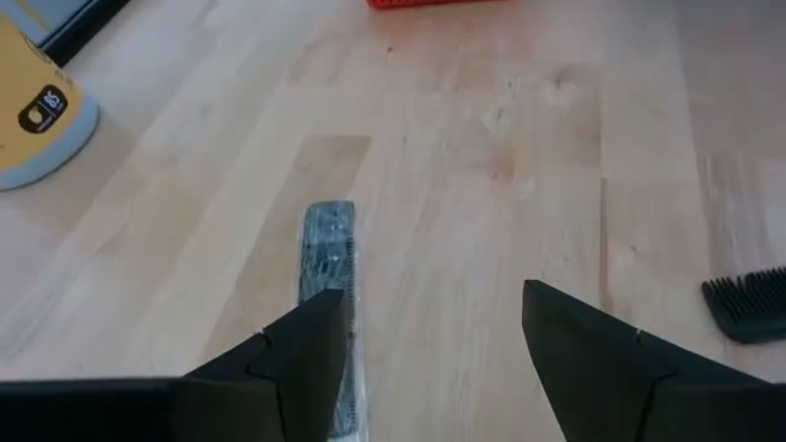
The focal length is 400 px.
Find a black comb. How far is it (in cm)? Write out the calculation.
Location: (746, 298)
Edge pixels: (743, 276), (754, 342)
Apparent span = sqrt((754 - 743)**2 + (342 - 276)**2) = 67 px
Actual span ~ 2.9 cm
Distance from the camera = focal length * actual span / apparent span = 400 * 2.9 / 67 = 17.3 cm
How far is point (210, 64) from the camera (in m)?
0.344
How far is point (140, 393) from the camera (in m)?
0.036
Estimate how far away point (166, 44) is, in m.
0.377
